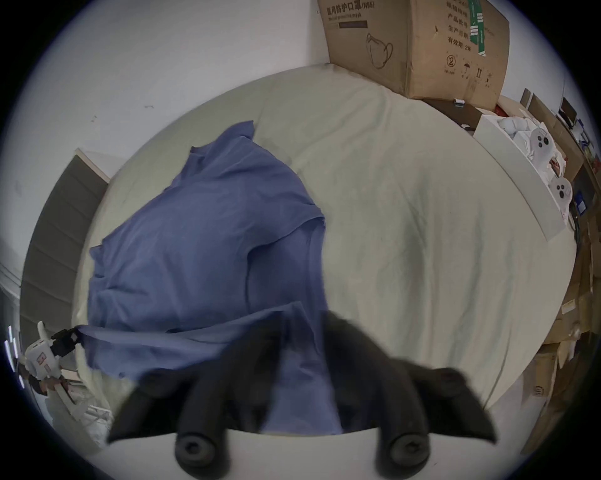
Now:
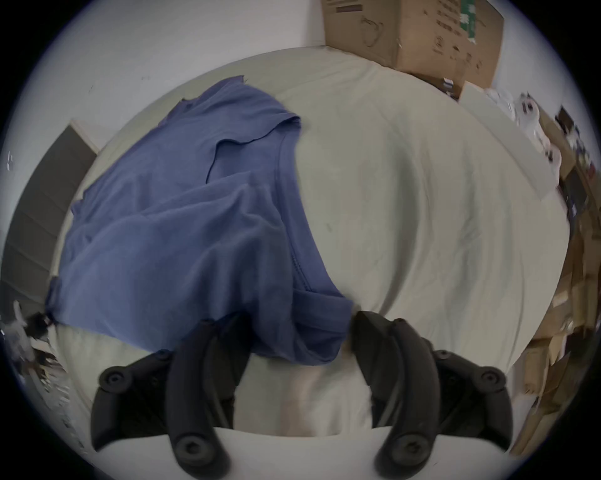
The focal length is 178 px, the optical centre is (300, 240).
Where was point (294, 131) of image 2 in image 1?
[319, 230]
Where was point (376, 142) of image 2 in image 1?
[395, 238]
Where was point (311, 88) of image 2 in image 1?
[328, 149]
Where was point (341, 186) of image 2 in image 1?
[361, 299]
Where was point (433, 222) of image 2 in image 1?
[431, 321]
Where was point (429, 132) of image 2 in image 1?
[446, 207]
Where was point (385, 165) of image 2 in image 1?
[400, 269]
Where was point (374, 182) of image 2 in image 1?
[388, 292]
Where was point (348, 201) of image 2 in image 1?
[366, 314]
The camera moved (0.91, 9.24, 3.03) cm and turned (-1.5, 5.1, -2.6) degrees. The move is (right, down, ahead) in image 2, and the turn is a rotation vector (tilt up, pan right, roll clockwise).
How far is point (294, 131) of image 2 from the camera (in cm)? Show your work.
In image 1: (319, 230)
Lens distortion: too large to triangulate
Estimated depth ≈ 15.8 cm
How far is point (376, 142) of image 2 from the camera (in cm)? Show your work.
In image 1: (395, 238)
Lens distortion: too large to triangulate
Estimated depth ≈ 14.4 cm
